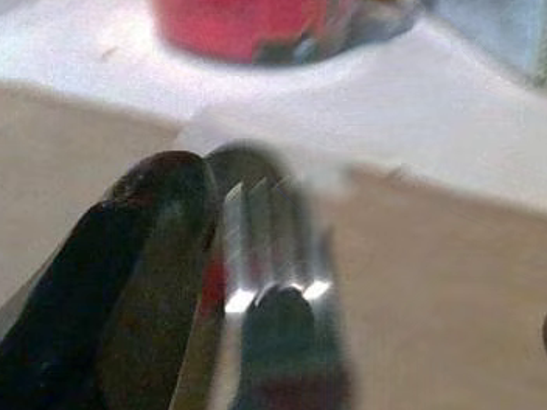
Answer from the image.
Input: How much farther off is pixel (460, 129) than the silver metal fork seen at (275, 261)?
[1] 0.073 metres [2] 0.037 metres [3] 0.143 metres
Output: [1]
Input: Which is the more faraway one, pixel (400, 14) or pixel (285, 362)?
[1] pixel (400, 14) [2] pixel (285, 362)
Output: [1]
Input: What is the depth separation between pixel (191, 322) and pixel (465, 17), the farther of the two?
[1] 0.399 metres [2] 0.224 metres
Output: [2]
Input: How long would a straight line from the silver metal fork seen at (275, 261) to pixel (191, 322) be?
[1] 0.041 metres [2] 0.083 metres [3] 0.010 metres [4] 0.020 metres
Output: [2]
